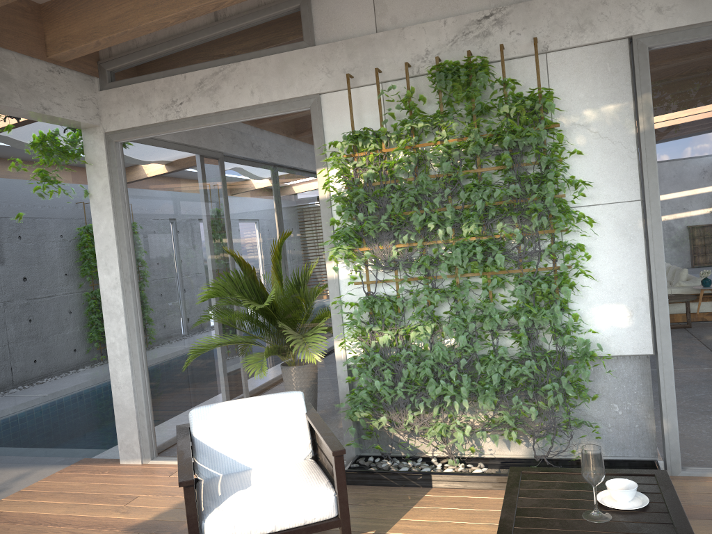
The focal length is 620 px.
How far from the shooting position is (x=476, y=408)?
396cm

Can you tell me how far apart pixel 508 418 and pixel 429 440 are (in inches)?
26.4

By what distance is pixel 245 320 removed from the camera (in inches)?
182

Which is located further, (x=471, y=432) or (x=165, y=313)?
(x=165, y=313)

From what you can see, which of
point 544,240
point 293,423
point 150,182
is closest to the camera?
point 293,423

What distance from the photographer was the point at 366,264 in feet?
13.5

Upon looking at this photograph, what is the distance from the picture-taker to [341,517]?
3.06m

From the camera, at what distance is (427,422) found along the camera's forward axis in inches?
160

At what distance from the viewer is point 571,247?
3.85 metres

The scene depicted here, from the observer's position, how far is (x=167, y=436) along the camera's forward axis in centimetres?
491

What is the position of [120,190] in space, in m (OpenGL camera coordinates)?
(-1.85, 0.60, -4.85)

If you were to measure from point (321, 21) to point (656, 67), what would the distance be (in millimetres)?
2167

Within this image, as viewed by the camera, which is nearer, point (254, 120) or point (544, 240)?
point (544, 240)

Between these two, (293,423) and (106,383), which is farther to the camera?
(106,383)

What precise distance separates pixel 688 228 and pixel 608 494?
1.80m

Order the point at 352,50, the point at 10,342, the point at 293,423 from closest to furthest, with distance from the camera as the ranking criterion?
the point at 293,423 → the point at 352,50 → the point at 10,342

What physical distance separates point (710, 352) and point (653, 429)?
59cm

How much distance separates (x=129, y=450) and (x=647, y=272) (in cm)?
406

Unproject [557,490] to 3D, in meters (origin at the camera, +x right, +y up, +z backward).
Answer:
(0.91, -1.01, -2.77)

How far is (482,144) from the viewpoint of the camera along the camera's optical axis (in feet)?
12.3

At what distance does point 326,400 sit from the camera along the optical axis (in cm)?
447

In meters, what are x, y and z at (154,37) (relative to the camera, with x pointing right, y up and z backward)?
(-1.54, 1.75, -4.70)

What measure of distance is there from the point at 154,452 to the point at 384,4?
382 centimetres
